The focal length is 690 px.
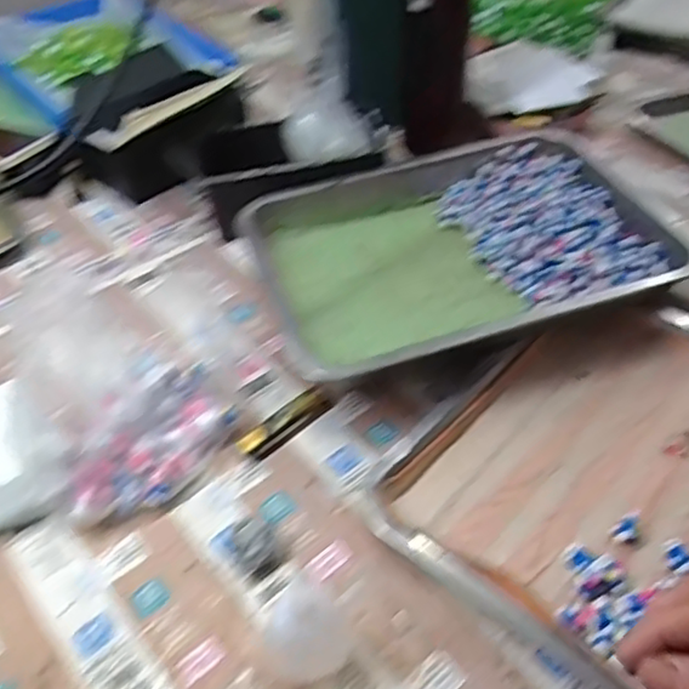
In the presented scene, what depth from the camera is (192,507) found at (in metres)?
0.474

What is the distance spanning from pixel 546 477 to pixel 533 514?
32 millimetres

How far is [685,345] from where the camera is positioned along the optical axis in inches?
21.19

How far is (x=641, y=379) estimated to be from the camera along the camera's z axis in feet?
1.728

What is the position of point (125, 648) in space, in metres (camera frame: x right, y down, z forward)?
(-0.127, 0.177, 0.407)

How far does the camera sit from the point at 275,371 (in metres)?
0.570

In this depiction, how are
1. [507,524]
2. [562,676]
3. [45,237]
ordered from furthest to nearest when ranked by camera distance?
[45,237] > [507,524] > [562,676]

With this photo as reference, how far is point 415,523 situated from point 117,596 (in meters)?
0.191

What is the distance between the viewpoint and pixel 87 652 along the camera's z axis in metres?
0.406

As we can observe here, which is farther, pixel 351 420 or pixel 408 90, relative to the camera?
pixel 408 90

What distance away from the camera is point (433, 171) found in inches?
27.54

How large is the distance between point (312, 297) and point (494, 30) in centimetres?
56.6

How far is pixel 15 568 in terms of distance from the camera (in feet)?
1.467

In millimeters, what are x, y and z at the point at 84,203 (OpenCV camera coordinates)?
(-281, -153, 765)

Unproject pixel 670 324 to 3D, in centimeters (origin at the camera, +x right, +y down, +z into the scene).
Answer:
(26.5, -1.6, 55.3)

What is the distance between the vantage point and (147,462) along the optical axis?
48.5 cm

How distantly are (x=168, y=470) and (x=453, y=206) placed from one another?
37.4 centimetres

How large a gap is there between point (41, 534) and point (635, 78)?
0.839 metres

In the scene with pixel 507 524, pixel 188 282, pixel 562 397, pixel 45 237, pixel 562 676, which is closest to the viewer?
pixel 562 676

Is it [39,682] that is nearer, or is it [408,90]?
[39,682]

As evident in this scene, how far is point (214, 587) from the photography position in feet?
1.421
